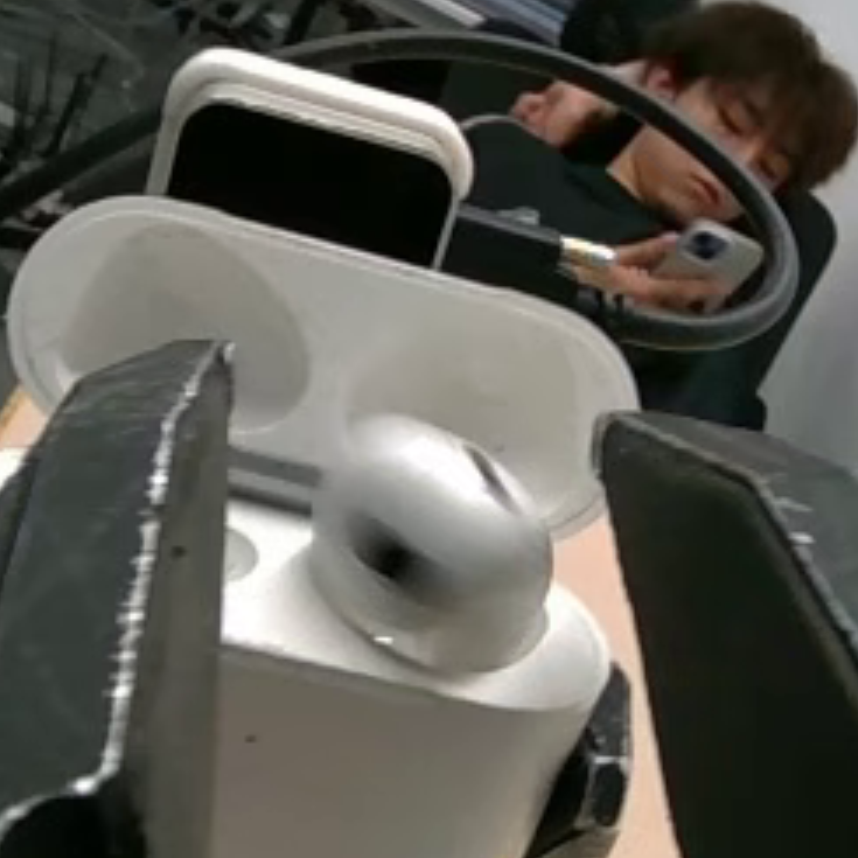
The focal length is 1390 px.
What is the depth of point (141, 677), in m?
0.06
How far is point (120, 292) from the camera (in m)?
0.17
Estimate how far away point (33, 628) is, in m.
0.06
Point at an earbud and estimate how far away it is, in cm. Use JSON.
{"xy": [425, 537], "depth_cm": 13.0}
